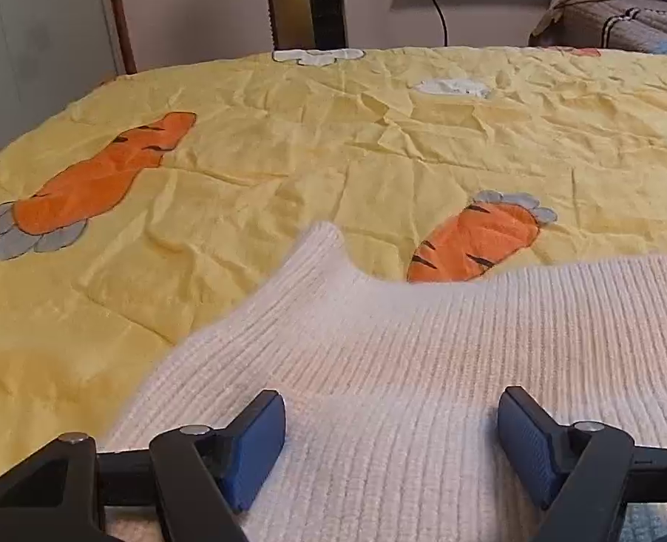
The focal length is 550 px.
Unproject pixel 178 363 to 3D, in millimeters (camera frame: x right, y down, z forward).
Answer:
(-44, 26, 150)

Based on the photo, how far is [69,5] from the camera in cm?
102.7

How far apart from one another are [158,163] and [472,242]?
0.727 ft

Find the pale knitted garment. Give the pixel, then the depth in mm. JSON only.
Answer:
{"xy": [583, 364], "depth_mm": 150}

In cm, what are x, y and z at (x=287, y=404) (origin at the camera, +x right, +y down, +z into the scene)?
(-1.3, 3.5, 14.5)

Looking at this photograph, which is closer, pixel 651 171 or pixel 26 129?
pixel 651 171

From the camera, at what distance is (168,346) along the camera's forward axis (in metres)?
0.207

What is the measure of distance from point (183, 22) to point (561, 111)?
1.173 metres

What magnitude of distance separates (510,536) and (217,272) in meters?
0.175

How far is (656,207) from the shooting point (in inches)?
10.07

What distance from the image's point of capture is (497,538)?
106 millimetres

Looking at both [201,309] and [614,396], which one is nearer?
[614,396]

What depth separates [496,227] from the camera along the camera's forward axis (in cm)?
25.4

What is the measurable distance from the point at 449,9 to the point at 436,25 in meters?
0.051

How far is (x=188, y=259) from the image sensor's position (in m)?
0.255

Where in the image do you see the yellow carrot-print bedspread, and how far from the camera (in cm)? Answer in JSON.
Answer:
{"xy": [324, 149], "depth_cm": 34.8}

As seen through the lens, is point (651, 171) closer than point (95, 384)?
No

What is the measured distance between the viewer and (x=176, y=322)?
0.218 metres

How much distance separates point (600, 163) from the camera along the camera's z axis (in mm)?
303
